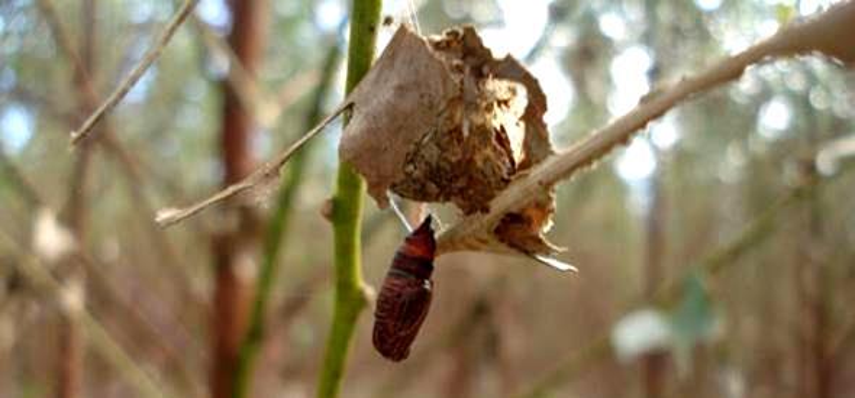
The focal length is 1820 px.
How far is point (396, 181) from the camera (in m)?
0.301
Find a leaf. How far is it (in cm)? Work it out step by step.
Pixel: (691, 322)
Edges: (683, 372), (700, 277)
Size in pixels = sqrt((700 - 683)**2 + (372 - 277)**2) = 97 px
Actual size ~ 3.0 cm
Distance = focal length * actual size / size in pixels = 1820 * 3.0 / 97 = 56.3 cm
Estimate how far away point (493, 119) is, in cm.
30.7
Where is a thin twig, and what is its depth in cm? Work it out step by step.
Pixel: (251, 178)
Edges: (163, 226), (349, 106)
Size in pixels = sqrt((349 - 163)**2 + (226 - 106)**2) = 221 px
Actual size ~ 3.6 cm
Distance = focal length * actual size / size in pixels = 1820 * 3.6 / 221 = 29.6 cm
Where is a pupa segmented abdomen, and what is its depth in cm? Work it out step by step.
Pixel: (405, 294)
Edges: (387, 358), (428, 217)
Size in pixels = sqrt((428 - 387)**2 + (358 - 217)**2) = 147 px
Actual size ~ 2.5 cm
Distance = focal length * actual size / size in pixels = 1820 * 2.5 / 147 = 31.0 cm
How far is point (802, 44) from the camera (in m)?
0.255
